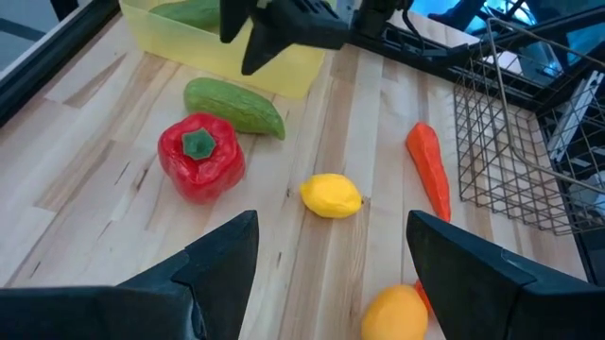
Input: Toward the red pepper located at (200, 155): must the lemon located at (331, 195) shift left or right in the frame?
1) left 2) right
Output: 1
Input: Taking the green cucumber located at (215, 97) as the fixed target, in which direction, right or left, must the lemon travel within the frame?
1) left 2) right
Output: 1
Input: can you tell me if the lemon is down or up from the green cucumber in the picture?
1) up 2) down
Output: 2
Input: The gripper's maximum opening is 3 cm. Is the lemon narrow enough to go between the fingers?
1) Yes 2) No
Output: 2
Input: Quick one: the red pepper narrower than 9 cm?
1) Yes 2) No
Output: 1
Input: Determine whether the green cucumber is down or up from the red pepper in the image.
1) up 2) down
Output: 1
